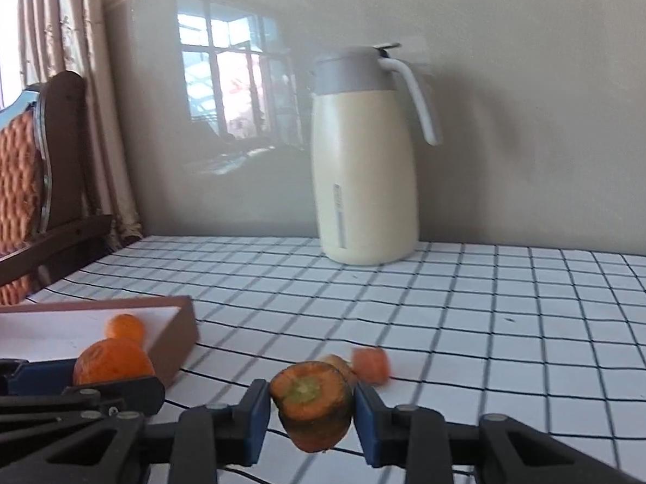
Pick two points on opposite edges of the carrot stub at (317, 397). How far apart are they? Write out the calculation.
Real span ~ 3.2 cm
Edges: (304, 362), (335, 444)
Apparent span = sqrt((335 - 304)**2 + (444 - 362)**2) = 88 px
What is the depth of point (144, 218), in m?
0.857
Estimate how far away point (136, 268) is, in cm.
62.2
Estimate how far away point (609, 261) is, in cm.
43.5
